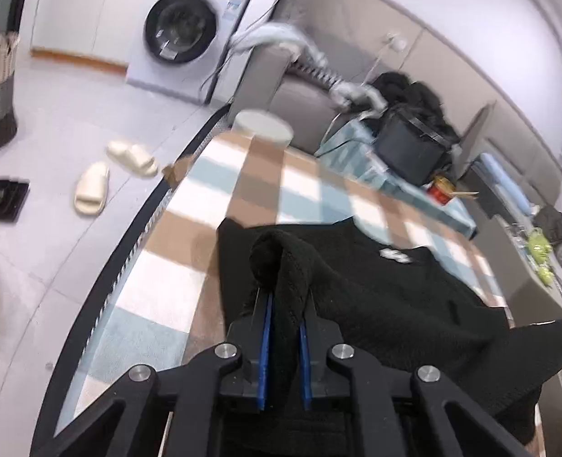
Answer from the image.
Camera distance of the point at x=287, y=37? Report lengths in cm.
Approximately 123.4 cm.
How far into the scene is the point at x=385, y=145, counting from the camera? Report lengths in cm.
Estimated at 100.6 cm.
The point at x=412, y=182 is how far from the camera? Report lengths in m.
I'd say 1.006 m.
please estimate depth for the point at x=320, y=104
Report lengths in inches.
The depth is 56.4 in.
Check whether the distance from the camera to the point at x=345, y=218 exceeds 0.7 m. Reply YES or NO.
NO
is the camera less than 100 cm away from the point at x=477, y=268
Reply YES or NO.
YES
